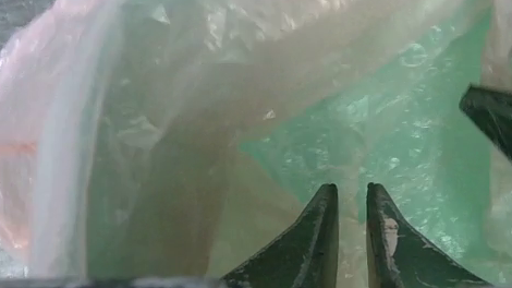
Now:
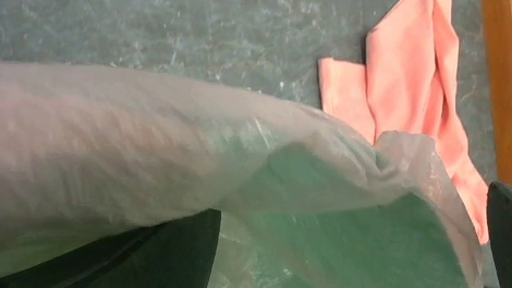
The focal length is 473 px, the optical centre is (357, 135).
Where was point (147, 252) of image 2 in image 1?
on the gripper
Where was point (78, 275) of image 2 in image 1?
on the gripper
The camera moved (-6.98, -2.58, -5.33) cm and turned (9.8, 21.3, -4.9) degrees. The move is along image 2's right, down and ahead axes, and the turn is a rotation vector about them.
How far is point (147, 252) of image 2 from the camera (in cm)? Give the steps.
Match in image 1: it moves with the camera, so can't triangulate
Depth ≈ 9.9 cm
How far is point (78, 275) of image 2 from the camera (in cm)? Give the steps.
Match in image 1: it moves with the camera, so can't triangulate
Depth ≈ 8.1 cm
